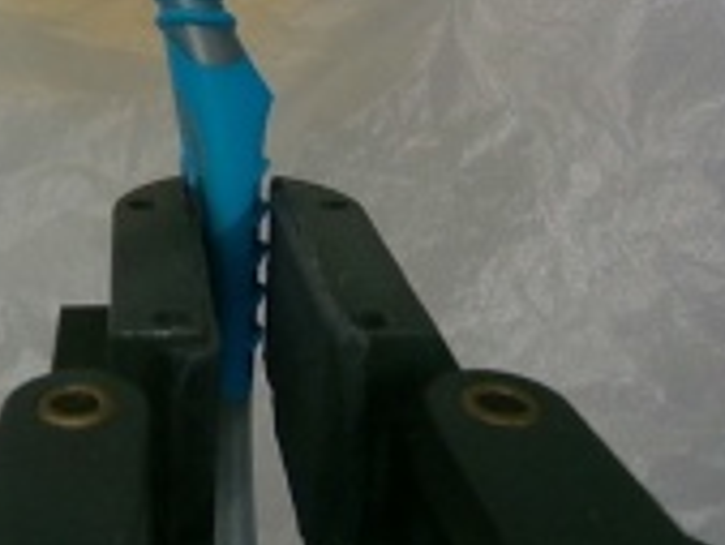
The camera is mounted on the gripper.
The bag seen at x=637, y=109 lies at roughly 21.8 cm from the camera.
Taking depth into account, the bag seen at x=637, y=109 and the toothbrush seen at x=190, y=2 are 13.8 cm apart.
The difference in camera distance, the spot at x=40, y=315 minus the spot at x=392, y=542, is 8.8 cm.
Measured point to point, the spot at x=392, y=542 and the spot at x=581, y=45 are 16.6 cm apart.
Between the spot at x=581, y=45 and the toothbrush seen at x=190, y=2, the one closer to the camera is the toothbrush seen at x=190, y=2.
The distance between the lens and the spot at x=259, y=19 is 20.9 cm.
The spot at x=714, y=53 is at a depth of 20.8 cm.
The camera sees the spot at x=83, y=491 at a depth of 6.0 cm.
